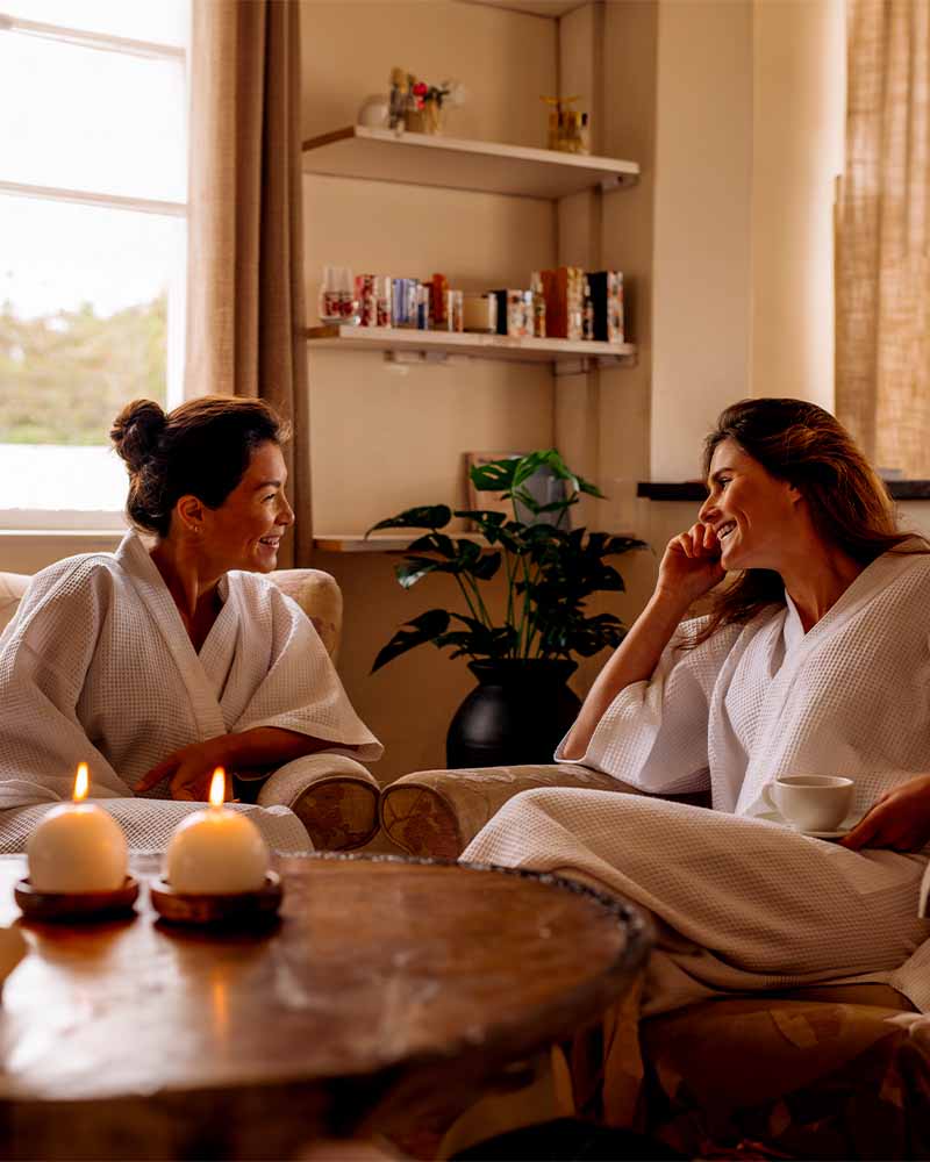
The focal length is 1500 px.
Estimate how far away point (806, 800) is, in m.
1.88
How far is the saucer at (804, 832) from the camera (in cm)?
196.6
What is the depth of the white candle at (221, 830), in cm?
132.2
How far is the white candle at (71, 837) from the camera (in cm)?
136.7
